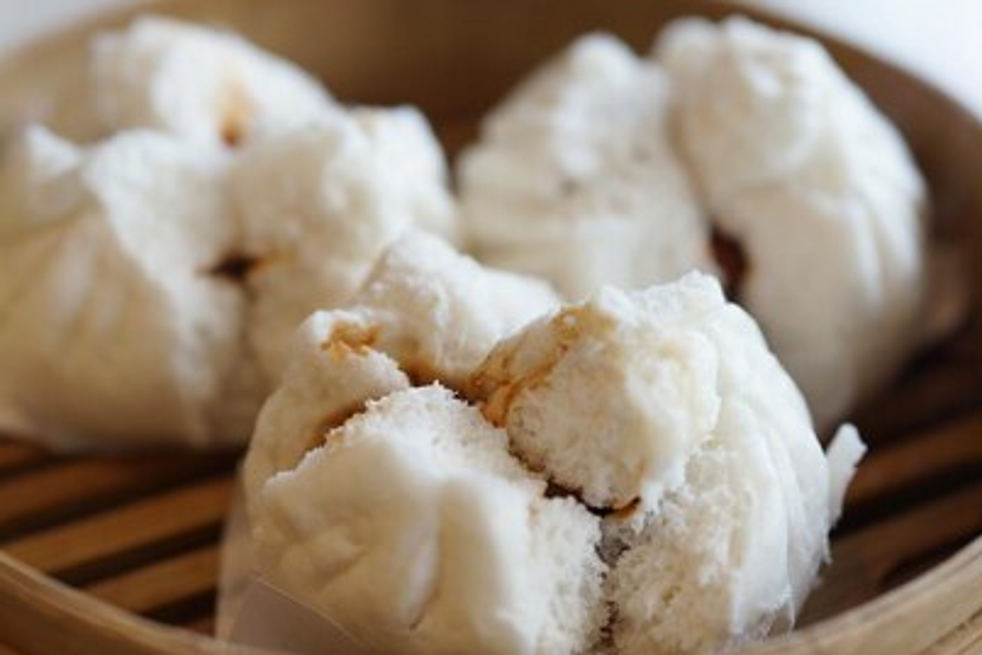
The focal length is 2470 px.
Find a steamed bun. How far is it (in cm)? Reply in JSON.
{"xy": [547, 483], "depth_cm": 29.2}
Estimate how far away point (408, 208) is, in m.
0.36
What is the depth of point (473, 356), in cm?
31.1
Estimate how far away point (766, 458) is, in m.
0.30
